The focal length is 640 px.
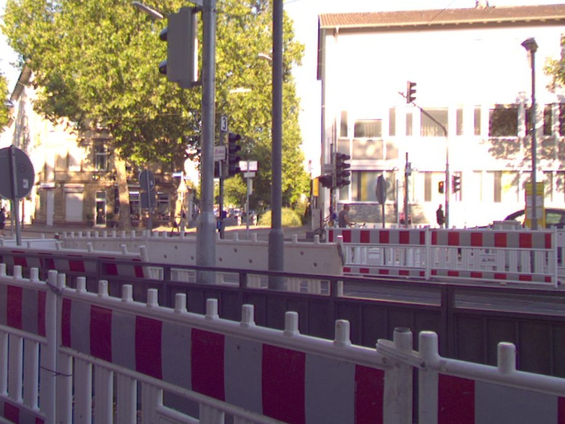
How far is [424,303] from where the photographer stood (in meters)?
11.1

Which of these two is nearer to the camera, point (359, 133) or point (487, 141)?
point (487, 141)

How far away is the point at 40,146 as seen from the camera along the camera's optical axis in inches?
2081

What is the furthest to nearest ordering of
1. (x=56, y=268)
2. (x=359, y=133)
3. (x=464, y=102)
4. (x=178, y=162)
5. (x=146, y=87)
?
(x=178, y=162)
(x=359, y=133)
(x=464, y=102)
(x=146, y=87)
(x=56, y=268)

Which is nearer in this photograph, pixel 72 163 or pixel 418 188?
pixel 418 188

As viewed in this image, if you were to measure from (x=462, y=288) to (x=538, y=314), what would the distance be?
7.16m

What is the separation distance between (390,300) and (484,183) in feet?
95.9

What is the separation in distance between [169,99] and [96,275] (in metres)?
30.8

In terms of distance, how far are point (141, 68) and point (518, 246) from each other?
25552 millimetres

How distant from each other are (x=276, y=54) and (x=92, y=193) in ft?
163

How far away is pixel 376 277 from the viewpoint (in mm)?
4102

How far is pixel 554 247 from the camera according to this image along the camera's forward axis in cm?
1155

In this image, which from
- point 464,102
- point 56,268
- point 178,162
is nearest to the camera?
point 56,268

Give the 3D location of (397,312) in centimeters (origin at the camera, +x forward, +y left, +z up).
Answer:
(999, -168, -146)

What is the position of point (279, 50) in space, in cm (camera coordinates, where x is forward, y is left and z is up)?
(463, 3, 113)

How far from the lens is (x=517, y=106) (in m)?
38.6

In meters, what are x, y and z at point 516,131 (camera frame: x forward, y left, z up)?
(38.57, -13.05, 4.47)

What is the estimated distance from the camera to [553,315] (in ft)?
32.9

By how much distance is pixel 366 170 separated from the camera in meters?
39.0

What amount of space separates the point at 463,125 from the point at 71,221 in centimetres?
3127

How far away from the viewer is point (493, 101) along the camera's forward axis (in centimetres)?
3868

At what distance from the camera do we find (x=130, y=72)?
108 feet

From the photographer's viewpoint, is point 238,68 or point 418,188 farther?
point 238,68
